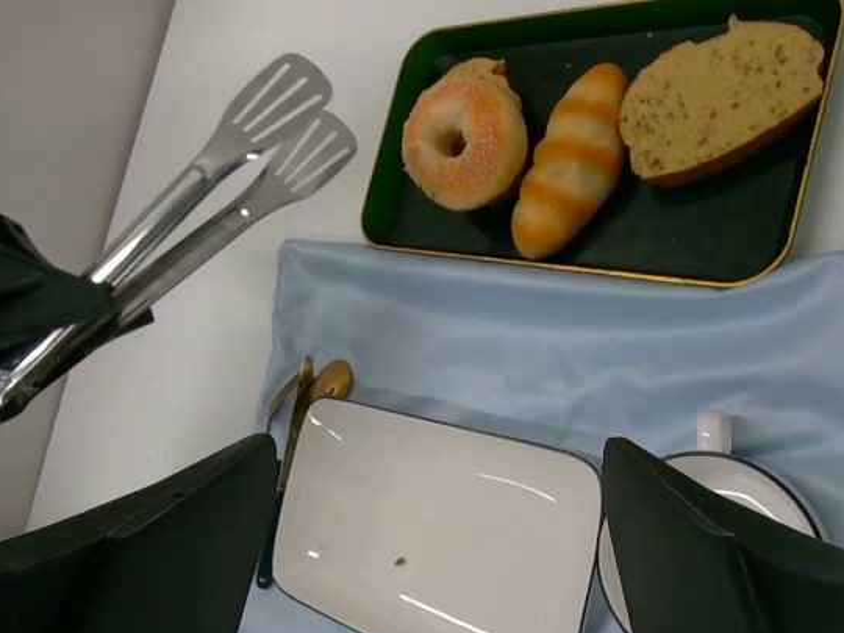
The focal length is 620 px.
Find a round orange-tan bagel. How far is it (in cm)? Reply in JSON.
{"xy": [464, 136], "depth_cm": 39.7}
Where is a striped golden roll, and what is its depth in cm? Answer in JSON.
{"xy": [571, 158], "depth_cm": 37.9}
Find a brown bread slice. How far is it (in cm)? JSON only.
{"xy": [721, 100], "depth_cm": 34.5}
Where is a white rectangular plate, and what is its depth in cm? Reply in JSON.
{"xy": [439, 547], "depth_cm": 41.3}
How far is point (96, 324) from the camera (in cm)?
35.9
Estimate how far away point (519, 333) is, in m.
0.414
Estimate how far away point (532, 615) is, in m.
0.361
